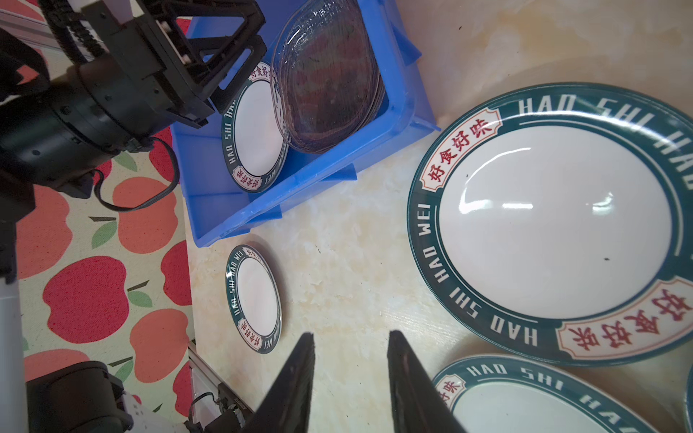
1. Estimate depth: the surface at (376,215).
27.2 centimeters
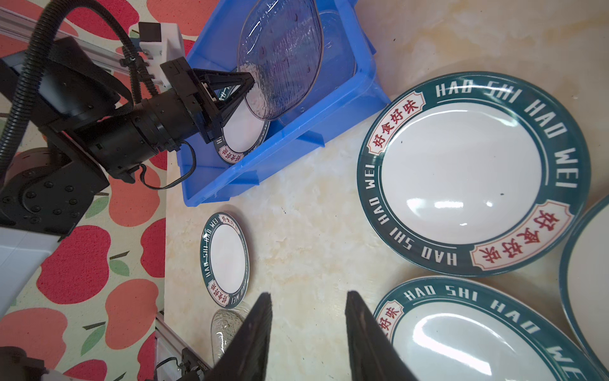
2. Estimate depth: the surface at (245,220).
42.5 centimeters
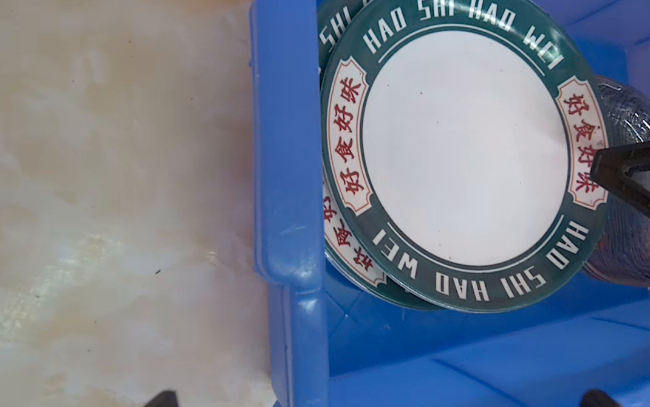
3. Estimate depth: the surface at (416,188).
21.3 centimeters
